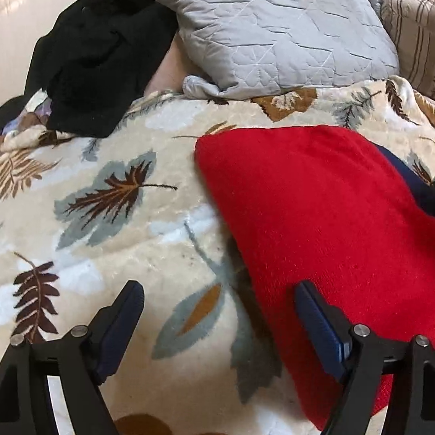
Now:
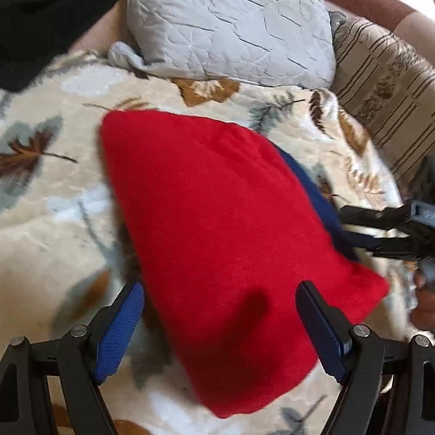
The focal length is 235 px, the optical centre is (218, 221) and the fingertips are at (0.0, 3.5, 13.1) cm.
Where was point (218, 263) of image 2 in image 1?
[327, 265]
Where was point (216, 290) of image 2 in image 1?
[326, 292]
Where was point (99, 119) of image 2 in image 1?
[191, 147]
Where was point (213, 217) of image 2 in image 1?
[317, 220]
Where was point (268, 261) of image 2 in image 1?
[378, 257]
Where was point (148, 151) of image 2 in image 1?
[244, 165]
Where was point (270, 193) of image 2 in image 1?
[370, 188]
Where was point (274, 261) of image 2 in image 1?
[384, 257]
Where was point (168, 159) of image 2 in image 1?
[266, 168]
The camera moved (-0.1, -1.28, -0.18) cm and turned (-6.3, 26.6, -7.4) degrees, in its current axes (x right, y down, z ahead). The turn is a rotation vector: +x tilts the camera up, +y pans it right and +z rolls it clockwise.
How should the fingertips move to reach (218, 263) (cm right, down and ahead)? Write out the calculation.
Same point in image 1: (327, 265)
Lens distortion: too large to triangulate
Estimated depth ≈ 13.6 cm
Right of the camera = (x − centre x) × depth ÷ focal length = (218 − 218) × 13.6 ÷ 235 = 0.0 cm
Down from the camera = (y − centre y) × depth ÷ focal length = (263 − 221) × 13.6 ÷ 235 = 2.4 cm
Offset = (right, down, depth) − fingertips = (0.0, 2.4, 13.6) − (0.0, 3.5, 13.1) = (0.0, -1.1, 0.5) cm
Would closing now pinch that exact spot? maybe
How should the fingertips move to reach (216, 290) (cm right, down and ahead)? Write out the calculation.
Same point in image 1: (326, 292)
Lens distortion: too large to triangulate
Estimated depth ≈ 12.8 cm
Right of the camera = (x − centre x) × depth ÷ focal length = (216 − 218) × 12.8 ÷ 235 = -0.1 cm
Down from the camera = (y − centre y) × depth ÷ focal length = (290 − 221) × 12.8 ÷ 235 = 3.8 cm
Offset = (right, down, depth) − fingertips = (-0.1, 3.8, 12.8) − (0.0, 3.5, 13.1) = (-0.1, 0.3, -0.3) cm
Would closing now pinch that exact spot? yes
